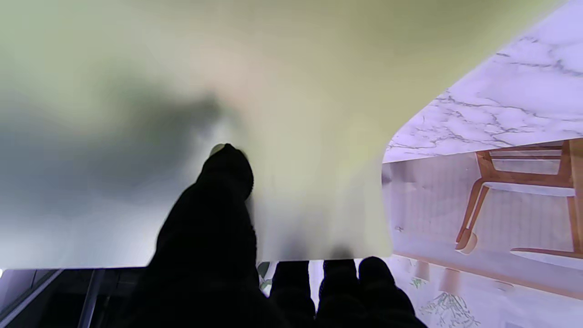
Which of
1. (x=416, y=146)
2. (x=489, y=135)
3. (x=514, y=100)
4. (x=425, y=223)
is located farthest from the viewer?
(x=425, y=223)

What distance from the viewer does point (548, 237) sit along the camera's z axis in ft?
1.38

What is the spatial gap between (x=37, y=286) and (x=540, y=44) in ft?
16.43

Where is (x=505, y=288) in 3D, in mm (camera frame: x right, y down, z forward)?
(400, 207, 447)

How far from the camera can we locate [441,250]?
53.5 cm

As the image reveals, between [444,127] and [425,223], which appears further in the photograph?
[425,223]

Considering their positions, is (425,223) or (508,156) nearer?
(508,156)

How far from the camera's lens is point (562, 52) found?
0.541ft

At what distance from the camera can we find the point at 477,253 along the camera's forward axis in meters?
0.49

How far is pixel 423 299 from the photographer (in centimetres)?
53.6

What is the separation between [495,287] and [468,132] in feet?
1.13

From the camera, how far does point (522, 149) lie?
45.4 centimetres

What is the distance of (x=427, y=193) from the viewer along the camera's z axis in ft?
1.86

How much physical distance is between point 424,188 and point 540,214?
196 mm

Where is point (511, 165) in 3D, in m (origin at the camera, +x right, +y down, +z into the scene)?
(0.430, -0.017, 0.470)

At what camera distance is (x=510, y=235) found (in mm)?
459

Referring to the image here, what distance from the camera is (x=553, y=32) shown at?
0.501 ft

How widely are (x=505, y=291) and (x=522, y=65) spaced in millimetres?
452

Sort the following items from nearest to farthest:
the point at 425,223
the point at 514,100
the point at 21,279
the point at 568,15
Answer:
the point at 568,15
the point at 514,100
the point at 425,223
the point at 21,279

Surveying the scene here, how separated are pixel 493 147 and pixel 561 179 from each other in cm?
21.4

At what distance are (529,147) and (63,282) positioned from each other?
5.54 meters

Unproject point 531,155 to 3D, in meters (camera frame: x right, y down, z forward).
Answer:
(0.447, -0.035, 0.447)
